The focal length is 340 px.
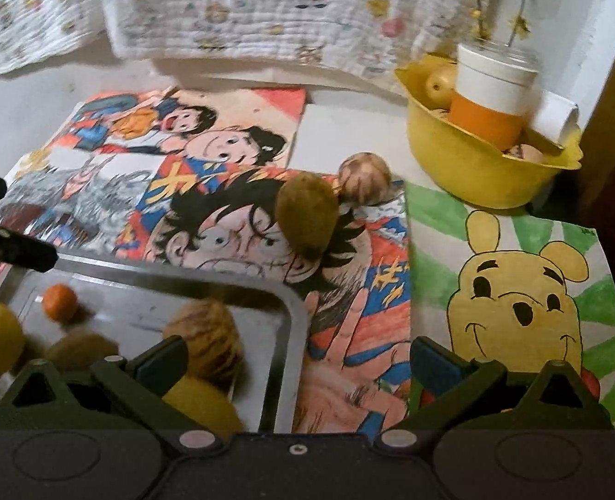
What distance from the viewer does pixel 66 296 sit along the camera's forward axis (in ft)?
0.741

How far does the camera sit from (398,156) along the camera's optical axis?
1.255ft

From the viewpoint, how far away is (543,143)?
11.30 inches

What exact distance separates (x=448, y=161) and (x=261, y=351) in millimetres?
234

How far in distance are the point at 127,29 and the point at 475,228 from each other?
464 mm

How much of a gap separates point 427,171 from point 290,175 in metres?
0.144

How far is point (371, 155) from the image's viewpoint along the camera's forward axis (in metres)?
0.308

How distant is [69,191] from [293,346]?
12.52 inches

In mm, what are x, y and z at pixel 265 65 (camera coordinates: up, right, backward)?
(242, -53, -402)

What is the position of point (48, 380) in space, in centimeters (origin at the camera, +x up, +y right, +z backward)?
(-3.2, -6.4, -6.3)

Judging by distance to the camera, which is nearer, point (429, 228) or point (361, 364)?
point (361, 364)

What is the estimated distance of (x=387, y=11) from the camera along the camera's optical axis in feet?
1.028

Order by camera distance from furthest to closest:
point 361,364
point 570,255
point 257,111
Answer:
point 257,111, point 570,255, point 361,364

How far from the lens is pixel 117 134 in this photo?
0.403 metres

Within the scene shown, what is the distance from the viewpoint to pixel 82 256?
26.4 cm

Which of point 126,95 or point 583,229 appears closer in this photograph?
point 583,229

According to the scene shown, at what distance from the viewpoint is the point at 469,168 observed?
0.282m

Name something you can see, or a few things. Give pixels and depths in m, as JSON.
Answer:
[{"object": "brown-green fruit", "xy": [307, 212], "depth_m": 0.263}, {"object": "yellow bear poster", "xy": [520, 308], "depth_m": 0.261}, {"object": "metal tray", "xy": [295, 322], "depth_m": 0.237}, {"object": "yellow-green fruit", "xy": [203, 405], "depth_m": 0.163}, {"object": "yellow bowl", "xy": [479, 170], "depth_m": 0.276}, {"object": "brown kiwi", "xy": [81, 352], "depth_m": 0.179}]
